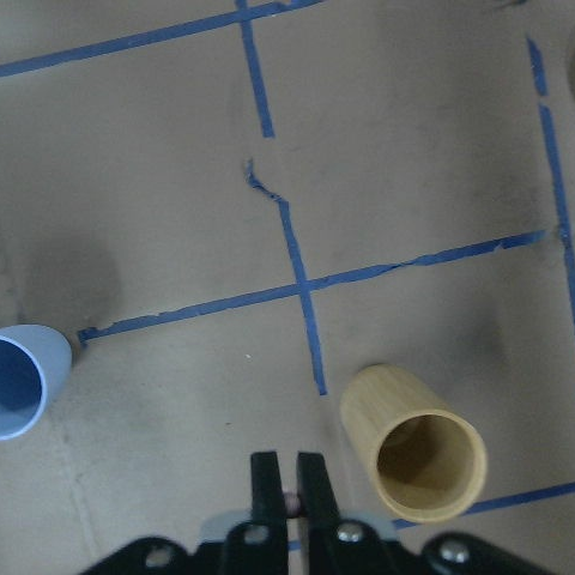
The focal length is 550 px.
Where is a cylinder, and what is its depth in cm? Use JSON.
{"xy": [423, 455], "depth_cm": 46.2}
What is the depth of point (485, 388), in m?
0.505
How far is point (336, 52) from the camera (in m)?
0.470
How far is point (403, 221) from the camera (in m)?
0.487
